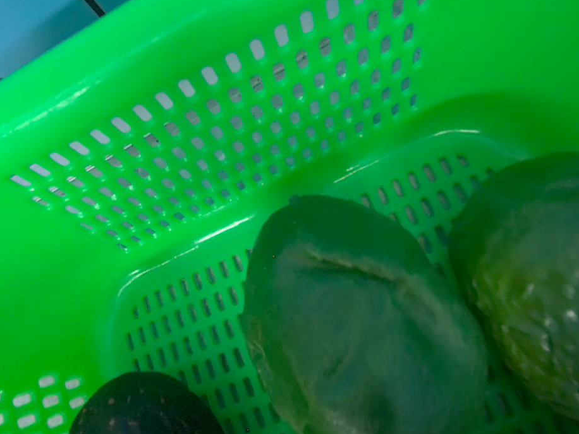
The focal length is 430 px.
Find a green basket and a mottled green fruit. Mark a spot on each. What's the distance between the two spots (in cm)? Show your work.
Green basket: pixel (484, 9), depth: about 12.3 cm
Mottled green fruit: pixel (362, 327), depth: about 11.6 cm
Gap across the image: about 9.3 cm
Depth gap = 12.3 - 11.6 = 0.7 cm
Total distance = sqrt(gap across the image^2 + depth gap^2) = sqrt(9.3^2 + 0.7^2) = 9.3 cm
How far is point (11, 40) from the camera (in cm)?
18.0
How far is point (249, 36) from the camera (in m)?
0.11
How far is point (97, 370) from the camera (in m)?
0.19
